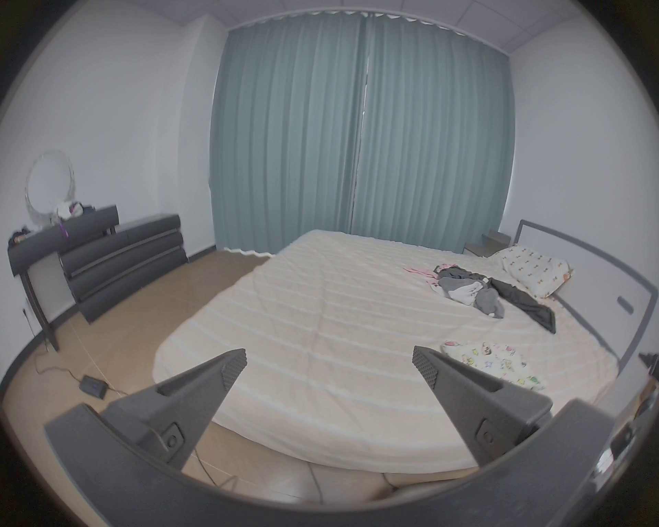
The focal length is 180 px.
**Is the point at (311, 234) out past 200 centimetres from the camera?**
no

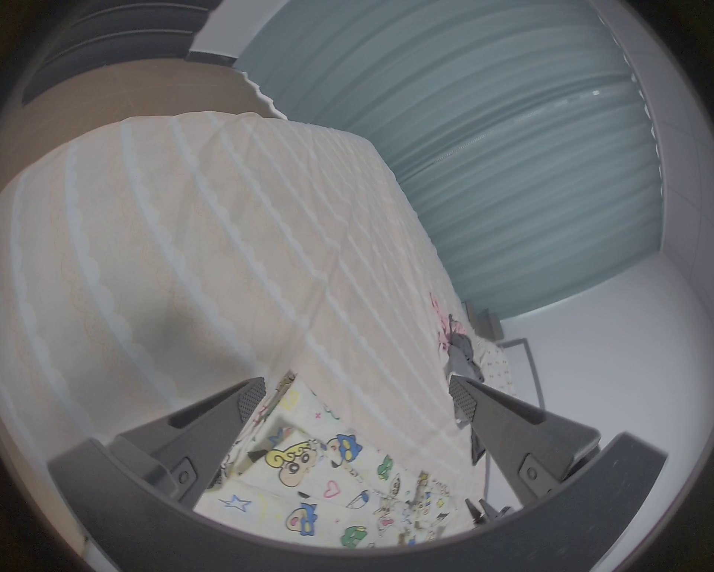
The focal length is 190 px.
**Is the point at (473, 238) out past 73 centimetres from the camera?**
yes

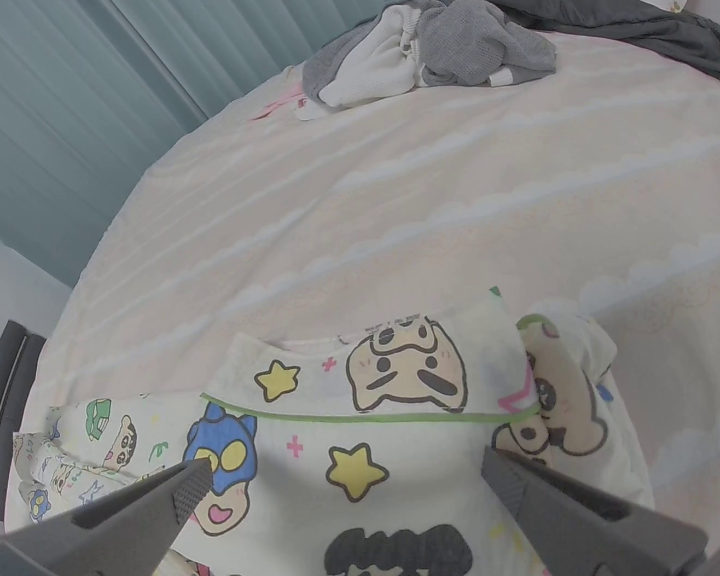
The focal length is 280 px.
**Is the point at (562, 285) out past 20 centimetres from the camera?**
no

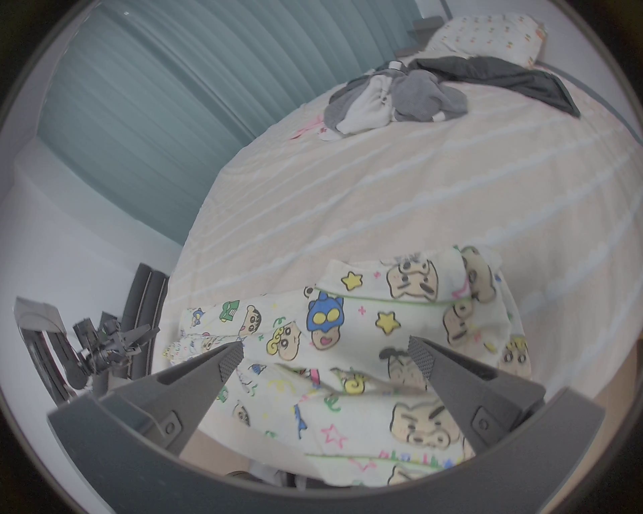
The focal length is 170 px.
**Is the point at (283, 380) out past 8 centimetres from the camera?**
yes

